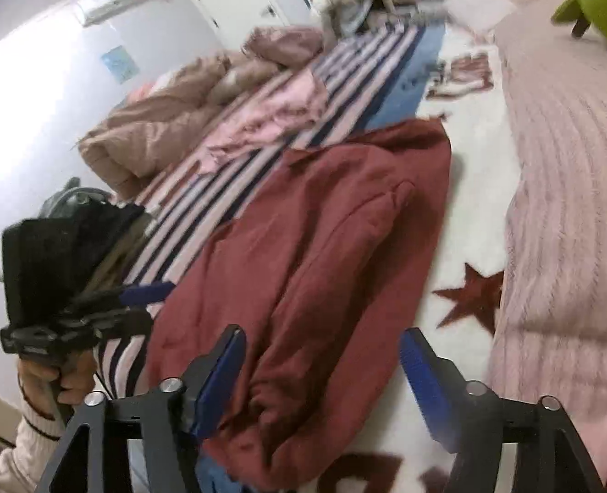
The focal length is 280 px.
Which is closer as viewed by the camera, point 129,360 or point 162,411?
point 162,411

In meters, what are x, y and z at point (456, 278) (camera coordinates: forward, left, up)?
(0.157, -0.095, -0.019)

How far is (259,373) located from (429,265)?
0.123 m

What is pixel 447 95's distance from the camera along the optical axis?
0.309 meters

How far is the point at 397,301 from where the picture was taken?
0.159 metres

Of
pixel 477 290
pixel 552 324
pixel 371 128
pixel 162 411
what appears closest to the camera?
pixel 162 411

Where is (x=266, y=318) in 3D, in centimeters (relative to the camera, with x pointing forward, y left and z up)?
(15.4, 2.1, -4.0)

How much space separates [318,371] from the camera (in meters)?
0.142

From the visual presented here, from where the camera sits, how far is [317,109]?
45.4 cm

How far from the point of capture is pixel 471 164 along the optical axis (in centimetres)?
21.1

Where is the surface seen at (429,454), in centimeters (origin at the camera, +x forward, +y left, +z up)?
(9.9, -6.0, -10.1)

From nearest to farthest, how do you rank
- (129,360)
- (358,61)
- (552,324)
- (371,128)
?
(552,324), (129,360), (371,128), (358,61)

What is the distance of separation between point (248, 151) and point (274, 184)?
0.270 metres

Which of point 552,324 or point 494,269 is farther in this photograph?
point 494,269

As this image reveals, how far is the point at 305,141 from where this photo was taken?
409 millimetres

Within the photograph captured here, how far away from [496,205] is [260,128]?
0.437m

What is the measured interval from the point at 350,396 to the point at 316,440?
0.101 ft

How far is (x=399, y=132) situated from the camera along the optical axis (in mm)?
227

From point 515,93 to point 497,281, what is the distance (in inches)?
8.98

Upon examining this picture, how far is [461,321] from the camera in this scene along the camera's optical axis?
13.7 centimetres

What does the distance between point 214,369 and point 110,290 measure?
0.678 ft

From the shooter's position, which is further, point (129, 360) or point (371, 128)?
point (371, 128)

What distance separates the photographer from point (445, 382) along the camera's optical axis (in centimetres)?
7.2
